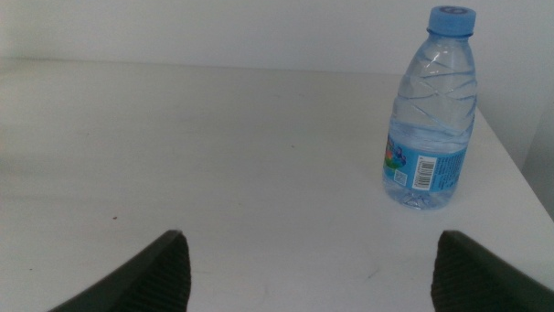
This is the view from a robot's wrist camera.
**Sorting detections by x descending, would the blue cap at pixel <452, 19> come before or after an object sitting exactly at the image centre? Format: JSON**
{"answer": "before"}

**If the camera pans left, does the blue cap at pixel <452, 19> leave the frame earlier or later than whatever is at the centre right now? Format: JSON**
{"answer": "earlier"}

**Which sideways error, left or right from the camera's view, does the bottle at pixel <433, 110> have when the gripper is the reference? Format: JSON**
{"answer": "right"}

